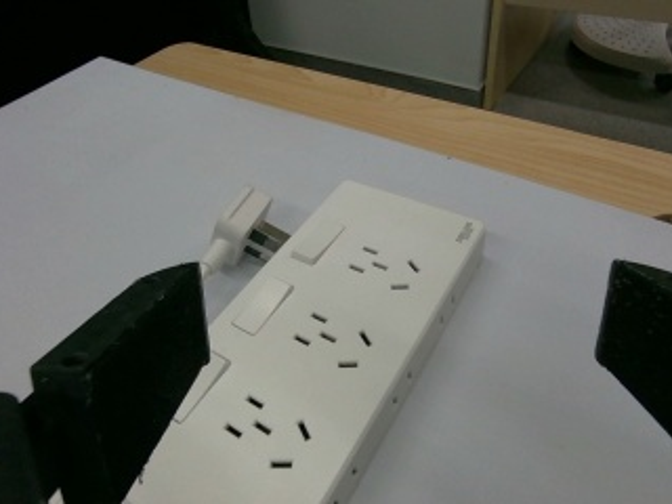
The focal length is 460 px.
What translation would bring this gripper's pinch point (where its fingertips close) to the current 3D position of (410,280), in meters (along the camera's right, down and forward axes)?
(0.019, 0.007, 0.096)

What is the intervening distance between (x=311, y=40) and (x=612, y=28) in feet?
3.37

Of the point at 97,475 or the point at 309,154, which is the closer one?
the point at 97,475

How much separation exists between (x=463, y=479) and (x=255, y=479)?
0.254ft

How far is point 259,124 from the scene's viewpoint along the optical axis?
1.191ft

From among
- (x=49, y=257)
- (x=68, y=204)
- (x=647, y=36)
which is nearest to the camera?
(x=49, y=257)

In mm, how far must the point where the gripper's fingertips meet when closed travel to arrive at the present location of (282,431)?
89

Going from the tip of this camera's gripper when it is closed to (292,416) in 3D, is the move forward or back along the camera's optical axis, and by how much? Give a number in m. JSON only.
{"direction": "forward", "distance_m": 0.059}

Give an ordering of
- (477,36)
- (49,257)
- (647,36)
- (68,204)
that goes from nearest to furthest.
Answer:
1. (49,257)
2. (68,204)
3. (477,36)
4. (647,36)

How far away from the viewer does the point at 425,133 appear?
363 mm

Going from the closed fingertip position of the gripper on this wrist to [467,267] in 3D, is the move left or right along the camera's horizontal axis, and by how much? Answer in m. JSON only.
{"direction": "right", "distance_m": 0.048}

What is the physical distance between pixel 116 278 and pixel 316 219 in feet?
0.40

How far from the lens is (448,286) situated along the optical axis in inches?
8.00

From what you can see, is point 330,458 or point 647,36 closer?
point 330,458

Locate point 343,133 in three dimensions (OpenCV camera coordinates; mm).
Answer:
(6, -88, 340)

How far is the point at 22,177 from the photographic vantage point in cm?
35.5

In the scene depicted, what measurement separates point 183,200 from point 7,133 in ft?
0.70

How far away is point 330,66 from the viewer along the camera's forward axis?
1631 millimetres

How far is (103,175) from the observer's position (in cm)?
34.2

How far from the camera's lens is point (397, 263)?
21.5cm

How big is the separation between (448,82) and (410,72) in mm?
133

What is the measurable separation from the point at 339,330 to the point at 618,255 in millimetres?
155

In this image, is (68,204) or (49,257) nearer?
(49,257)

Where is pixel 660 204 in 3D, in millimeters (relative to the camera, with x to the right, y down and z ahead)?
(208, -30, 279)

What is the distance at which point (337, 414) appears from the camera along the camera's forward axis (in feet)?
0.56

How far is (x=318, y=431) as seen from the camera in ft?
0.55

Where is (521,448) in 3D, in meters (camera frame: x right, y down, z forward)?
(0.073, 0.077, 0.175)
